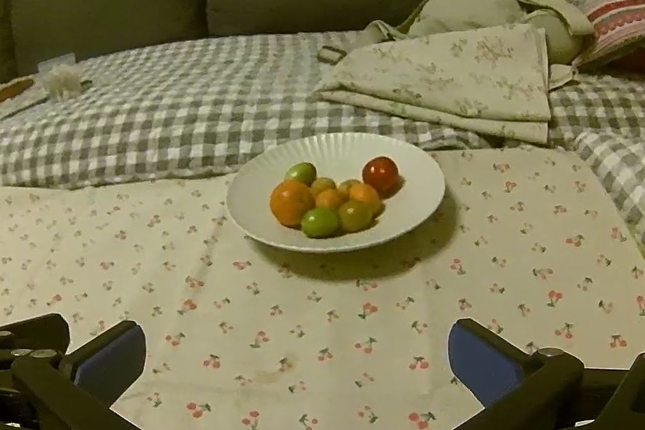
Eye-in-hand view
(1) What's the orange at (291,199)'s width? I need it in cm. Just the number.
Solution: 3.6
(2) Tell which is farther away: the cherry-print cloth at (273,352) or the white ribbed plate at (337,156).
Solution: white ribbed plate
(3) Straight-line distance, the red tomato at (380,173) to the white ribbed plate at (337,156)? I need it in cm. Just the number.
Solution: 8.2
